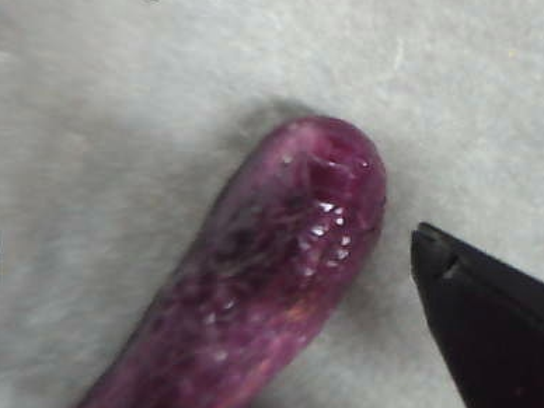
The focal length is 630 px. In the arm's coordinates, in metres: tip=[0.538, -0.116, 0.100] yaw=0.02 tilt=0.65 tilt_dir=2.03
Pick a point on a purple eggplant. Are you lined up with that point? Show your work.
Purple eggplant: at (289, 230)
Spot straight below the gripper: (255, 269)
Error right in the image ≈ 0.008 m
Error up in the image ≈ 0.010 m
Image right, in the arm's axes = (cos(yaw), sin(yaw)) = (cos(0.02), sin(0.02)) = (1.000, 0.020)
Image up, in the arm's axes = (-sin(yaw), cos(yaw)) = (-0.020, 1.000)
Move = error right * image right + error up * image up = 0.008 * (1.000, 0.020) + 0.010 * (-0.020, 1.000) = (0.008, 0.010) m
Goal = tip + move = (0.538, -0.116) + (0.008, 0.010) = (0.546, -0.106) m
Distance to move = sqrt(0.008^2 + 0.010^2) = 0.013 m
Lined up (within 0.02 m)? 0.013 < 0.02, so yes
